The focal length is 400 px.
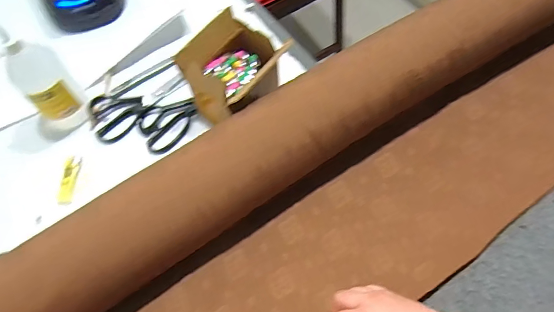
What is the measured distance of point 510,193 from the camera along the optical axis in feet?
1.915

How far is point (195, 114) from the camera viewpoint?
664 mm

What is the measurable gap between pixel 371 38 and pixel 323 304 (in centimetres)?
36.8

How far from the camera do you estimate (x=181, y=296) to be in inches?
20.28

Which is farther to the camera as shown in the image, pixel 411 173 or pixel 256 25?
pixel 256 25

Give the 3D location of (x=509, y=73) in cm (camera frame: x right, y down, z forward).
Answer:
(39.2, -13.9, 67.2)

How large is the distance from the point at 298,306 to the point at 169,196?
0.213 meters

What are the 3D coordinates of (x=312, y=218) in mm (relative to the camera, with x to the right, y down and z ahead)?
(51, 89, 567)

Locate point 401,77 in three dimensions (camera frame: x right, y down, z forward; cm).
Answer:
(17.7, -11.1, 56.2)

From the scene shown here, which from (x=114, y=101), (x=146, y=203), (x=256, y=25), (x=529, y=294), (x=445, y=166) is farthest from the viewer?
(x=256, y=25)

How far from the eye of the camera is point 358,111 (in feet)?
1.785

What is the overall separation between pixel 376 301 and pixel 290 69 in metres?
0.427

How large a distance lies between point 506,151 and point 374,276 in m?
0.294

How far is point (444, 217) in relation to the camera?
22.39 inches

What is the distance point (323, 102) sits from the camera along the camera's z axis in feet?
1.747

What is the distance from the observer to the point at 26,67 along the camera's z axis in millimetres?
570

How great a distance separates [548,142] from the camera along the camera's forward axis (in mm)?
619

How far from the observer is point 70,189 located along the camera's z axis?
612mm

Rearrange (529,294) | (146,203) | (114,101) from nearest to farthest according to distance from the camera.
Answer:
1. (146,203)
2. (529,294)
3. (114,101)

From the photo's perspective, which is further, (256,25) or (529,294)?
(256,25)

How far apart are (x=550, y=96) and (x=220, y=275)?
0.593m

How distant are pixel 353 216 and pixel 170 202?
25.5 centimetres

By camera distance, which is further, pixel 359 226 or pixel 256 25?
pixel 256 25
